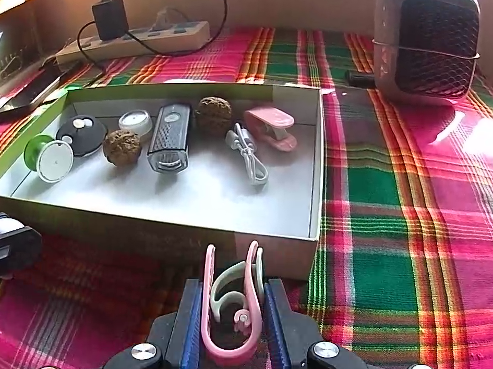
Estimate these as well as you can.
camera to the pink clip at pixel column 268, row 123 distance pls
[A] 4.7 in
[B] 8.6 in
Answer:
B
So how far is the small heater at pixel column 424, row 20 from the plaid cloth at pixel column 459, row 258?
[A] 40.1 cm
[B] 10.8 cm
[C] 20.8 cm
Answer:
C
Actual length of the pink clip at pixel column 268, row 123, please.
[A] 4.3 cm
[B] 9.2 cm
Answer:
A
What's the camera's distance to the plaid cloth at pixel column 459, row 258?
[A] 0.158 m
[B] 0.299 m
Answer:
A
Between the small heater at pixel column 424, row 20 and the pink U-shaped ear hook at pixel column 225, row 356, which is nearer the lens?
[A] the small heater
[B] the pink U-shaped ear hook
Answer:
B
